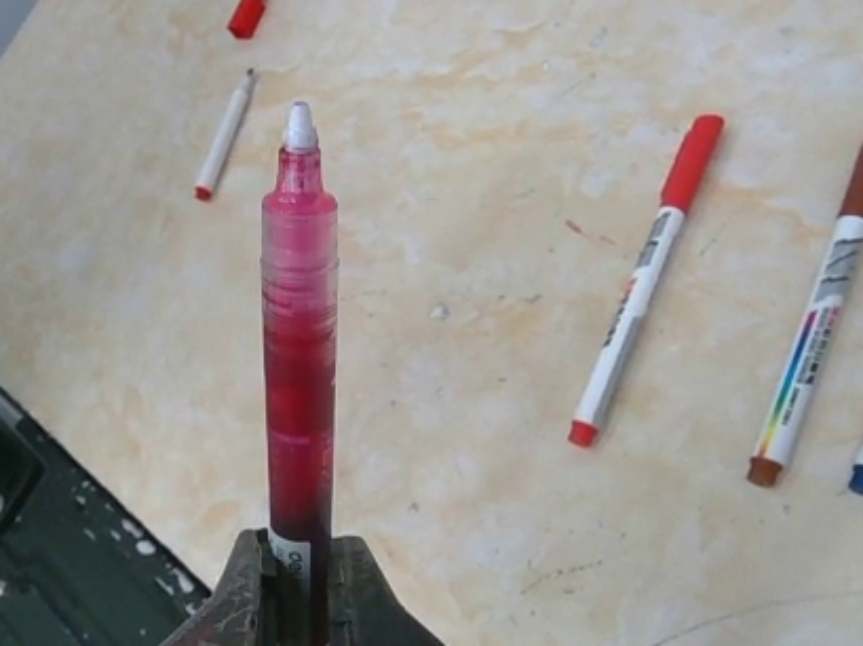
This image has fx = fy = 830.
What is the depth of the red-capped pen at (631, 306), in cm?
33.1
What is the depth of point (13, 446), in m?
0.489
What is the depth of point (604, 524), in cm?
30.5
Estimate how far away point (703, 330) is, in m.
0.308
